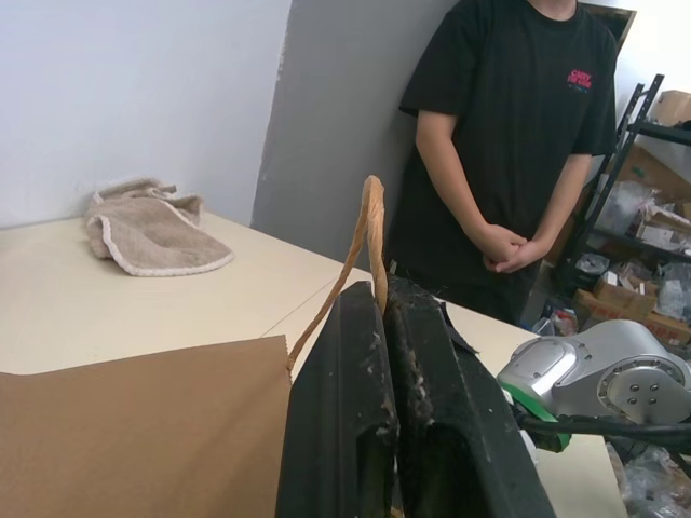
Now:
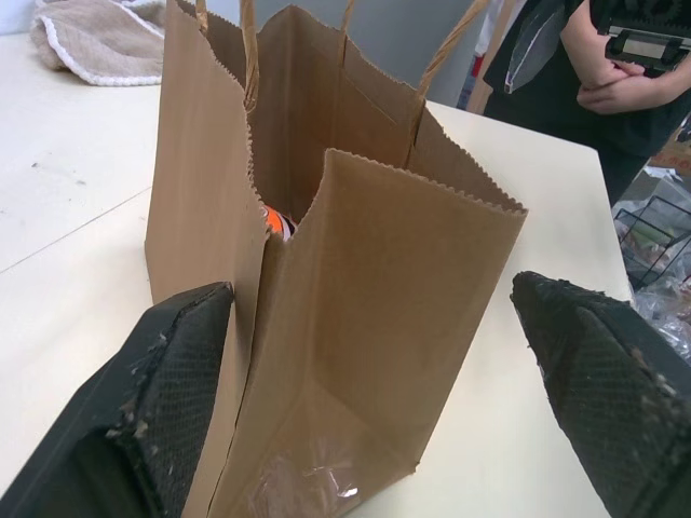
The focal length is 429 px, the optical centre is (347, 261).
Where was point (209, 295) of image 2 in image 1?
on the gripper
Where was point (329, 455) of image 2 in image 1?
out of view
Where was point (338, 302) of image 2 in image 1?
out of view
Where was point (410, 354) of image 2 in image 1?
out of view
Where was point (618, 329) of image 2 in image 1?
on the gripper
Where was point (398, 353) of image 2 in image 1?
out of view
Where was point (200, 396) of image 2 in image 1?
on the gripper
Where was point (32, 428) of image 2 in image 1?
out of view
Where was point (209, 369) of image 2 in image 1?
on the gripper
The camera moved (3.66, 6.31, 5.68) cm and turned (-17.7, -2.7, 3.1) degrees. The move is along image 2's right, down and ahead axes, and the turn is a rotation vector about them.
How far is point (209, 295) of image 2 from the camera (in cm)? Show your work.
Match in image 1: it moves with the camera, so can't triangulate
Depth by eye ≈ 8.5 cm
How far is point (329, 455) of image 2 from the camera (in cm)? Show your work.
Match in image 1: out of view, so can't triangulate
Depth by eye ≈ 18.6 cm
